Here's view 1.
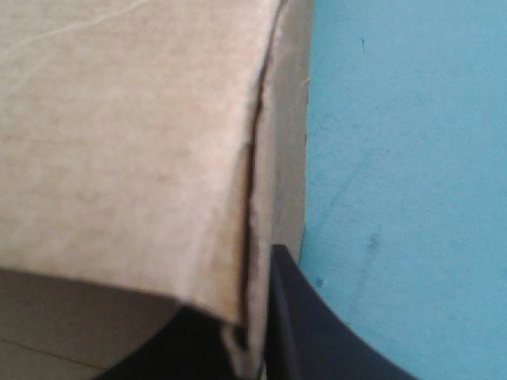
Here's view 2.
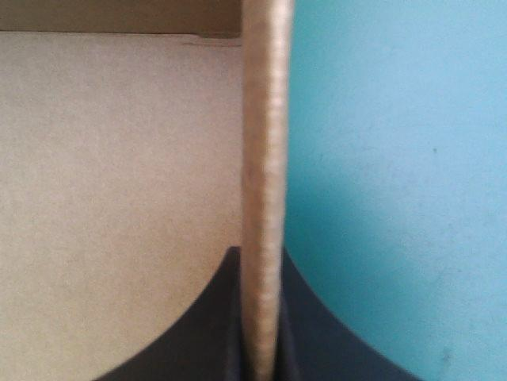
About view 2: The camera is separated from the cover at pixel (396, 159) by 31 cm.
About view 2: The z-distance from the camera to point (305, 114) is 34 cm.
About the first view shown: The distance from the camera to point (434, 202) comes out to 25 cm.
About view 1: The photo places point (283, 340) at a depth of 8 cm.
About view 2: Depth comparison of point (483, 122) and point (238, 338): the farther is point (483, 122).
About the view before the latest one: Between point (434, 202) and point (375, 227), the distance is 4 cm.
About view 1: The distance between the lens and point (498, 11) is 30 cm.
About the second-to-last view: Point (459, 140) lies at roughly 27 cm from the camera.
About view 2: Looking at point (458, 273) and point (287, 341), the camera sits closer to point (287, 341).
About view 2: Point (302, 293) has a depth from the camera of 9 cm.
